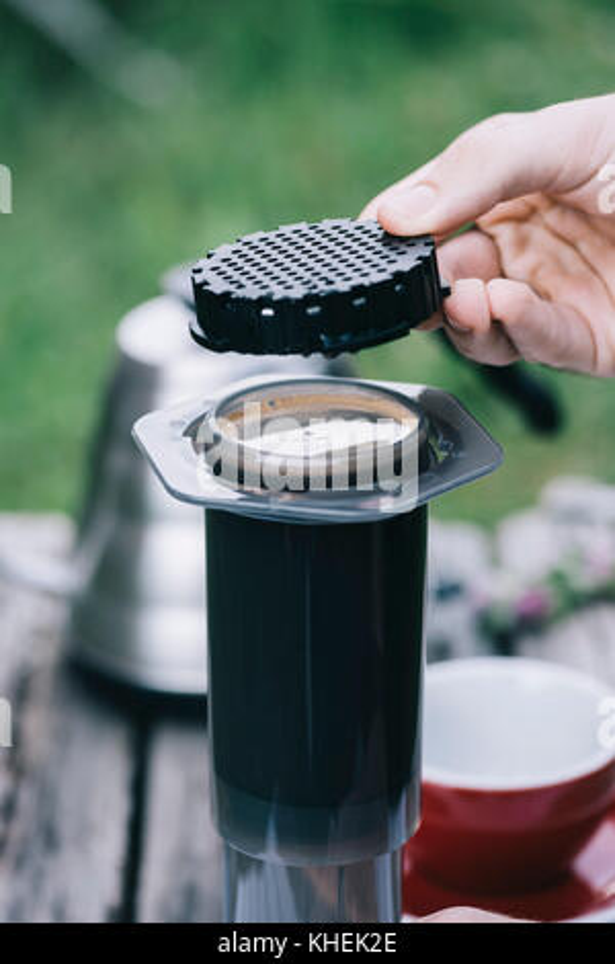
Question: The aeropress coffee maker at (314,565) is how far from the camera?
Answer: Approximately 63 centimeters.

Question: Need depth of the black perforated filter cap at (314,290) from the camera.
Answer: Approximately 61 centimeters.

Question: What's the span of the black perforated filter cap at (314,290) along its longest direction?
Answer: Approximately 7 centimeters.

